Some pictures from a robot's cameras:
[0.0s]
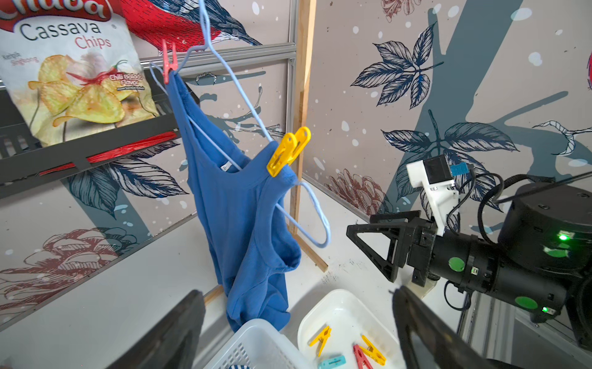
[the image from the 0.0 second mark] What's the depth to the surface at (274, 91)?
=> 74.7 cm or so.
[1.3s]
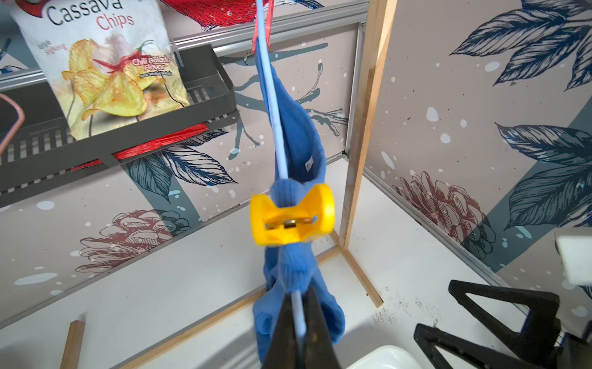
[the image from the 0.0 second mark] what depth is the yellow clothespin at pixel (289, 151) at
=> Depth: 17.0 cm.
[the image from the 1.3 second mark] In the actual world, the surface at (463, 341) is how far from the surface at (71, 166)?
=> Roughly 45.1 cm in a straight line.
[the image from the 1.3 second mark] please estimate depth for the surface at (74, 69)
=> Somewhere near 27.3 cm.
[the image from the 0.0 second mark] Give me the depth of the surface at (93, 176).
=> Its depth is about 48.1 cm.
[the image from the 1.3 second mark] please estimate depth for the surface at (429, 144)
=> The surface at (429, 144) sits about 53.1 cm away.
